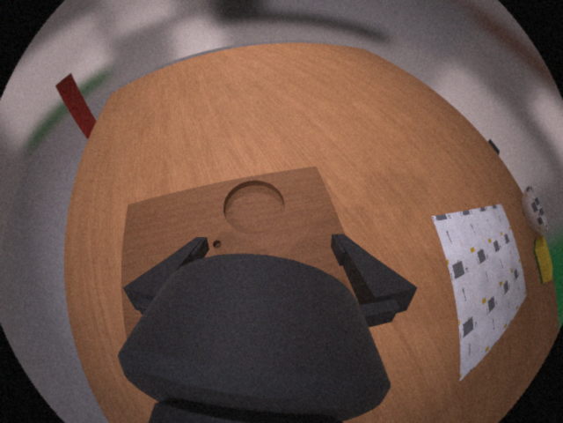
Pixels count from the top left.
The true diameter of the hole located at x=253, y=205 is 0.05 m.
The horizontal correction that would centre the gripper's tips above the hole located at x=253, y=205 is 0.04 m.
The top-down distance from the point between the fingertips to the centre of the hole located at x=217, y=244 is 0.04 m.
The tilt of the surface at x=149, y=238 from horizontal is 0°.
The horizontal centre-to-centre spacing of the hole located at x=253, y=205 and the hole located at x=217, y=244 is 0.04 m.
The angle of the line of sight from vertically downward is 28°.
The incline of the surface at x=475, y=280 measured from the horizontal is 0°.
